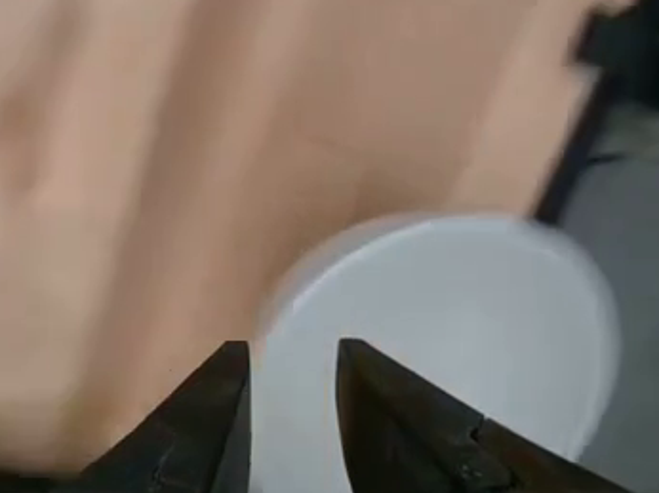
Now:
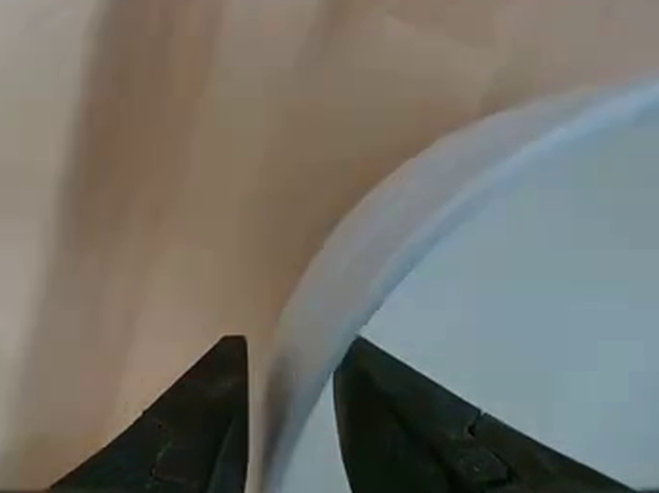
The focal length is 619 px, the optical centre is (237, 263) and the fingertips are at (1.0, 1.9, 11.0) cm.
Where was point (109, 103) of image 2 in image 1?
[152, 187]
